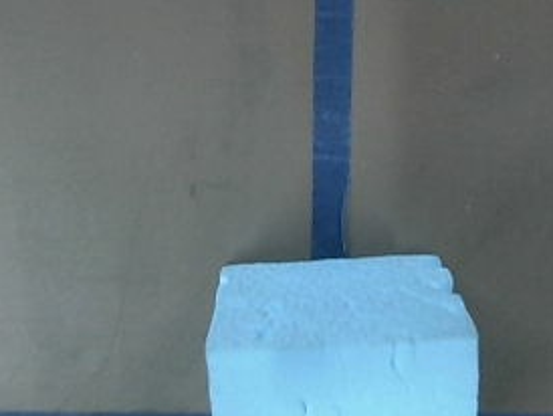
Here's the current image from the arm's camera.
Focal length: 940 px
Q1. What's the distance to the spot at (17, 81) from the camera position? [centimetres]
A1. Around 24.1 cm.

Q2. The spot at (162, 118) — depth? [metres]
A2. Around 0.242 m.

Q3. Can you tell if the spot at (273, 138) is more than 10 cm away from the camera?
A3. Yes.

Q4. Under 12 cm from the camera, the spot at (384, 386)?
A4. No.

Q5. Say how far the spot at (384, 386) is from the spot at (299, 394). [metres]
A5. Around 0.018 m.

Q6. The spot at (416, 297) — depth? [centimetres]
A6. Around 21.6 cm.

